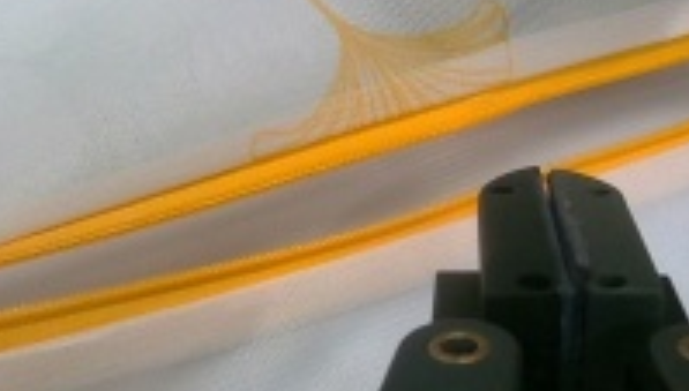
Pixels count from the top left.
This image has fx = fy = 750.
Input: Camera distance of point (8, 368)?
Output: Approximately 14.0 centimeters.
Input: Point (590, 84) is how far from the camera?
Output: Approximately 17.3 centimeters.
Input: Along the viewing direction, how far away is point (199, 371)?
Output: Approximately 14.0 centimeters.
Input: I want to know how far point (57, 108) is from point (590, 84).
Output: Approximately 11.6 centimeters.
Input: Need the camera-distance difference: point (278, 140) minus point (624, 320).
Output: Approximately 8.8 centimeters.
Input: For my depth test, please say which of point (57, 108) and point (669, 337) is the farther object.
Output: Point (57, 108).
Input: Give an estimate of the distance between point (8, 368) and point (278, 140).
Output: Approximately 6.5 centimeters.
